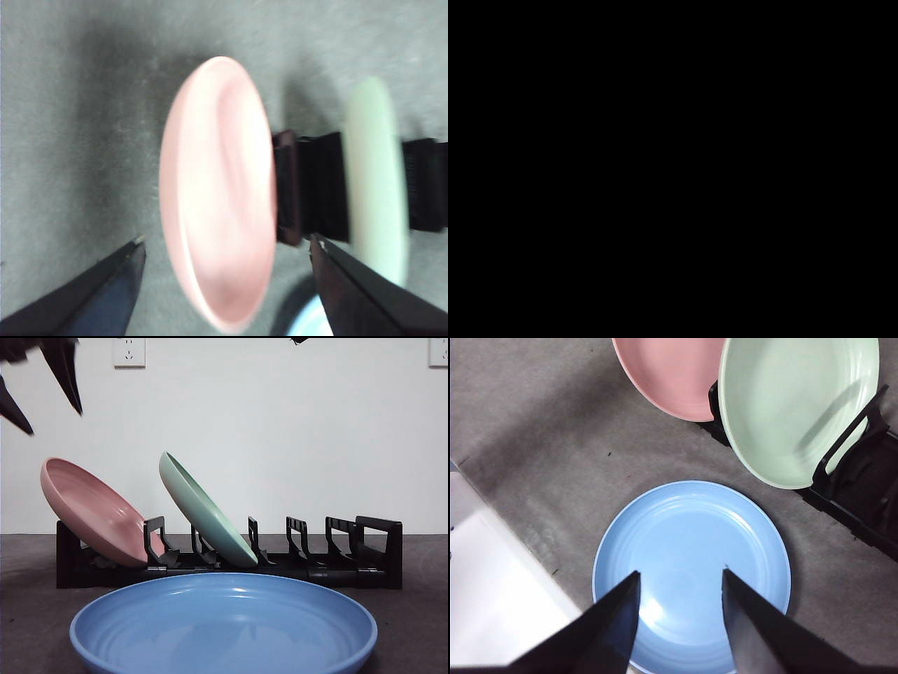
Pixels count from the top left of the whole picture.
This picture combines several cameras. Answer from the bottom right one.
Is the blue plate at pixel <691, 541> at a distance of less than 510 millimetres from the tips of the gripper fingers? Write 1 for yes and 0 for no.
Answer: 1
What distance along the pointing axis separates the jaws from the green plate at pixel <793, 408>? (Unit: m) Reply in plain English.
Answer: In the pointing direction, the distance still to close between the jaws and the green plate at pixel <793, 408> is 0.235 metres.
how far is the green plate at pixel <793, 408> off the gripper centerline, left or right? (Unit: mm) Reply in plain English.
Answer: Laterally, the green plate at pixel <793, 408> lies away from the gripper tips by 116 millimetres right.
